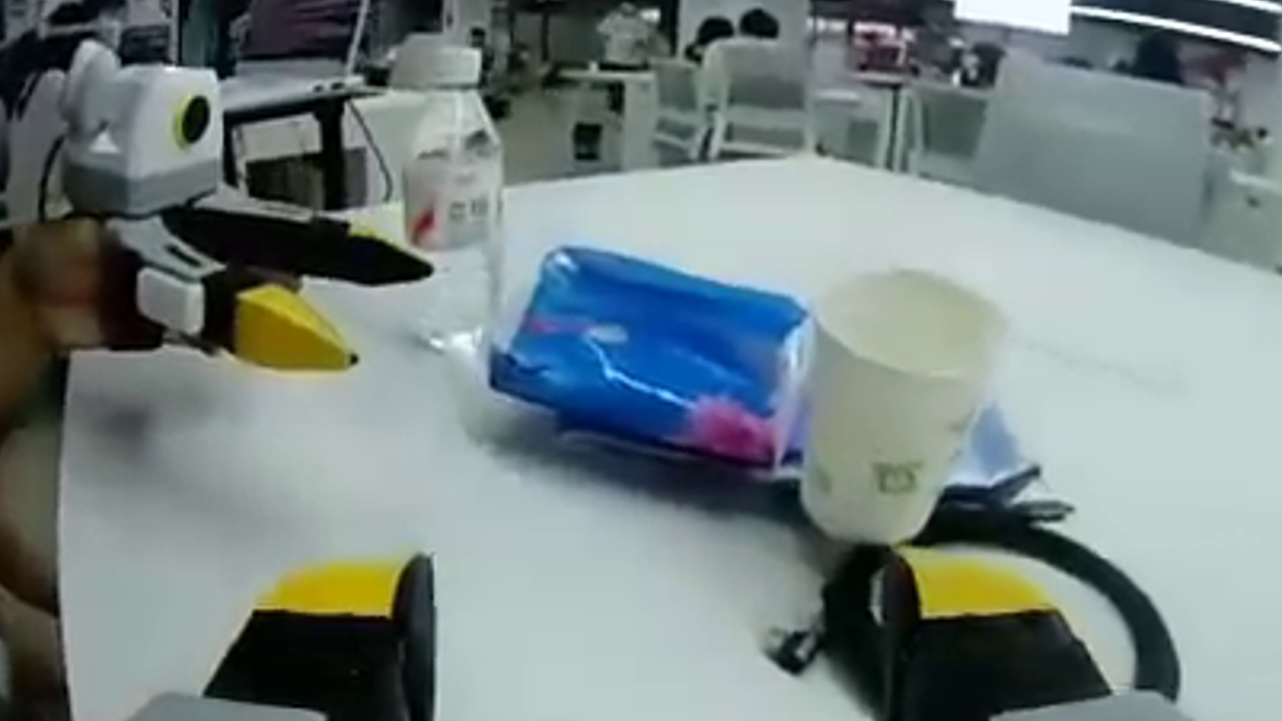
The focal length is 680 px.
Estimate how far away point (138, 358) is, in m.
0.335
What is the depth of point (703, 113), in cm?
329.3
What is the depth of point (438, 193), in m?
0.362
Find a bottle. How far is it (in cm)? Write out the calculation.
Location: (451, 161)
Edge pixels: (406, 199), (502, 199)
Apparent size = 502 − 406 = 96 px
True size ≈ 5.5 cm
Depth = focal length × true size / apparent size = 680 × 5.5 / 96 = 39.0 cm
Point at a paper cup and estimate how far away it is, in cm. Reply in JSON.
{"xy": [907, 342], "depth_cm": 23.0}
